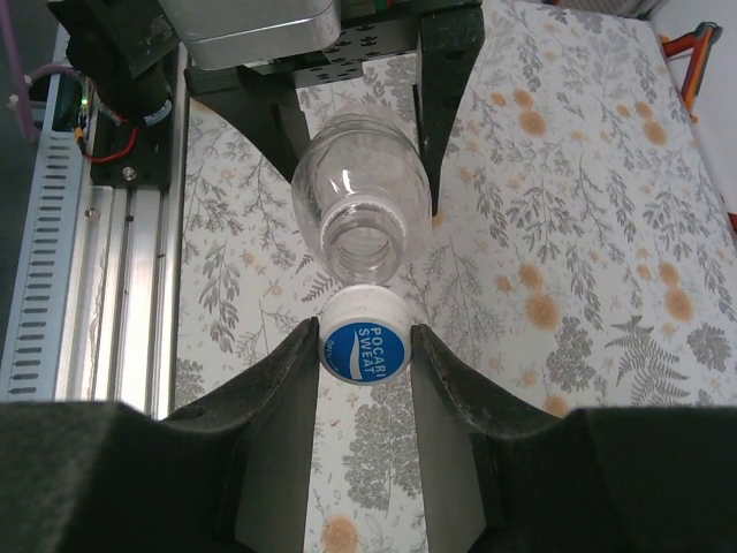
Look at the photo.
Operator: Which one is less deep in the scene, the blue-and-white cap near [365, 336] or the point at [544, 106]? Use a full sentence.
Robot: Looking at the blue-and-white cap near [365, 336] and the point at [544, 106], what sits nearer the lens is the blue-and-white cap near [365, 336].
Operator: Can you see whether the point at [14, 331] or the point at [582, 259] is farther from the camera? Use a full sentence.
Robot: Comparing the point at [582, 259] and the point at [14, 331], the more distant object is the point at [582, 259].
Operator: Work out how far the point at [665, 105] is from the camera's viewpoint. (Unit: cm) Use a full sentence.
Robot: The point at [665, 105] lies at roughly 68.1 centimeters from the camera.
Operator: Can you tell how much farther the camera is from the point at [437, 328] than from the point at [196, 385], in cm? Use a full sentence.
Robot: The difference in camera distance, the point at [437, 328] minus the point at [196, 385], is 7.2 centimeters.
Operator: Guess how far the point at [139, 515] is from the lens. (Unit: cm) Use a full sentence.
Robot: The distance from the camera to the point at [139, 515] is 4.1 centimeters.
